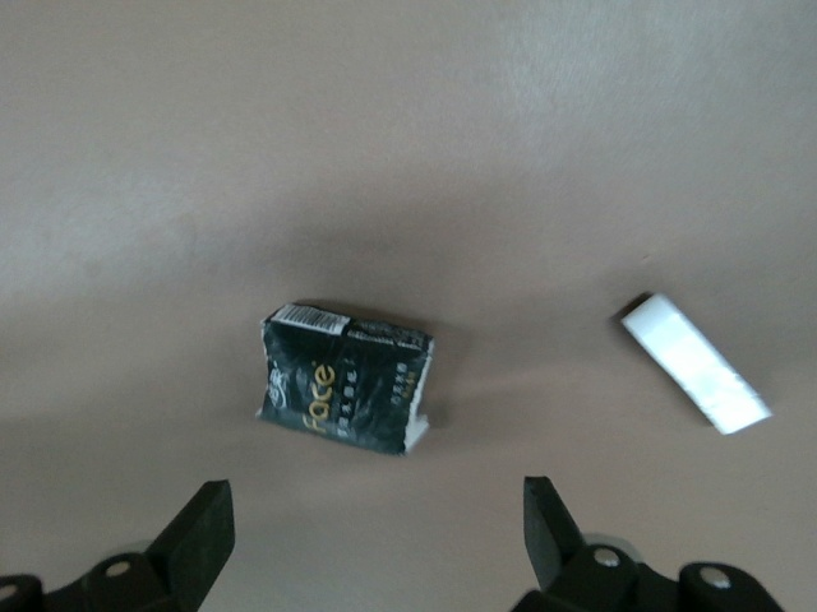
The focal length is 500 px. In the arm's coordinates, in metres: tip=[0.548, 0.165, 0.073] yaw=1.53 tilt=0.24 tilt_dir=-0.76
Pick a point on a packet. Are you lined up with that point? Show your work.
Packet: at (346, 379)
Spot straight below the gripper: (402, 415)
Gap right in the picture ≈ -0.024 m
Gap up in the picture ≈ 0.015 m
Picture right, in the arm's axes = (cos(yaw), sin(yaw)) = (cos(1.53), sin(1.53)) = (0.041, 0.999)
Picture up, in the arm's axes = (-sin(yaw), cos(yaw)) = (-0.999, 0.041)
Move = gap right * picture right + gap up * picture up = -0.024 * (0.041, 0.999) + 0.015 * (-0.999, 0.041) = (-0.016, -0.023) m
Target = tip + move = (0.548, 0.165) + (-0.016, -0.023) = (0.532, 0.142) m
Length of the move = sqrt((-0.016)^2 + (-0.023)^2) = 0.028 m
Lined up (within 0.02 m)? 0.028 >= 0.02, so no
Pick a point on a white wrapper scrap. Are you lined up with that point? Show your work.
White wrapper scrap: at (696, 362)
Spot straight below the gripper: (402, 415)
Gap right in the picture ≈ 0.119 m
Gap up in the picture ≈ 0.024 m
Picture right, in the arm's axes = (cos(yaw), sin(yaw)) = (cos(1.53), sin(1.53)) = (0.041, 0.999)
Picture up, in the arm's axes = (-sin(yaw), cos(yaw)) = (-0.999, 0.041)
Move = gap right * picture right + gap up * picture up = 0.119 * (0.041, 0.999) + 0.024 * (-0.999, 0.041) = (-0.019, 0.120) m
Target = tip + move = (0.548, 0.165) + (-0.019, 0.120) = (0.529, 0.285) m
Length of the move = sqrt((-0.019)^2 + 0.120^2) = 0.121 m
Lined up (within 0.02 m)? 0.121 >= 0.02, so no
